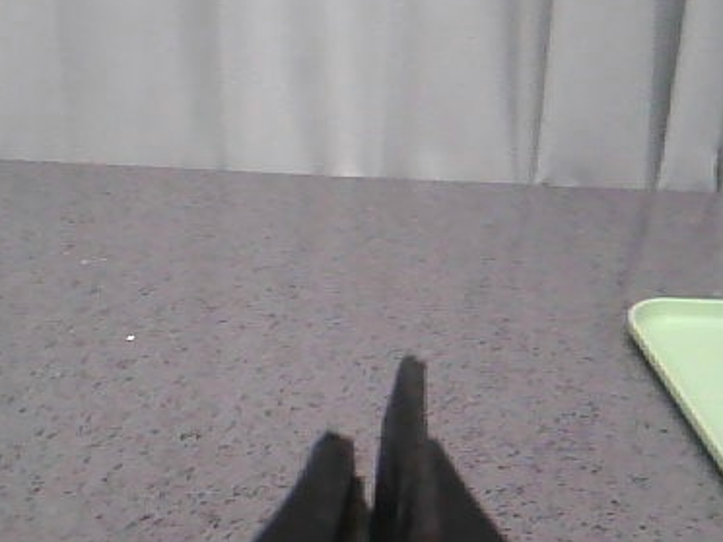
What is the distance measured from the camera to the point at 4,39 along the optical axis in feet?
2.406

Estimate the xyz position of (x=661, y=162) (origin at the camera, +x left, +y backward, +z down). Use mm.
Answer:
(-259, -818, -94)

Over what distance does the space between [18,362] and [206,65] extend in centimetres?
33.2

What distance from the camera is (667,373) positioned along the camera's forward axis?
0.505 metres

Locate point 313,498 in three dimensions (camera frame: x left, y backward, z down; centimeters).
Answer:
(0.5, -10.4, 2.5)

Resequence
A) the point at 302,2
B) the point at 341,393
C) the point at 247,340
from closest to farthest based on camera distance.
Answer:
the point at 341,393
the point at 247,340
the point at 302,2

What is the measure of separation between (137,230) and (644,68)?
1.387 ft

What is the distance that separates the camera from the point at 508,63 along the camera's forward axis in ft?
2.526

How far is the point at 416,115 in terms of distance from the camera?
2.572ft

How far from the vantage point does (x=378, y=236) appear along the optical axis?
2.262 ft

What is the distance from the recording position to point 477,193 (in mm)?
783

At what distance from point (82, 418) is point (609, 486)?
25.0cm

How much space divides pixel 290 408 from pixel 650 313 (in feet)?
0.797

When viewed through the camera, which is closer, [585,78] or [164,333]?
[164,333]

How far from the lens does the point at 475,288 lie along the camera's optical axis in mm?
620

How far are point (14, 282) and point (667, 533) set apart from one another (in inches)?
15.63

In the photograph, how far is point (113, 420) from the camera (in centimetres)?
46.0

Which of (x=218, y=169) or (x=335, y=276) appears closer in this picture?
(x=335, y=276)

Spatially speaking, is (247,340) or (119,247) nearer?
(247,340)

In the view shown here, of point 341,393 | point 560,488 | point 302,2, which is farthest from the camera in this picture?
point 302,2

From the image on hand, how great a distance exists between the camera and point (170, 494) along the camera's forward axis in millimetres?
414

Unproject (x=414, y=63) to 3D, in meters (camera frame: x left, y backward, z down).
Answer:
(-0.043, -0.765, -0.166)

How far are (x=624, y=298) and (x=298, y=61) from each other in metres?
0.320
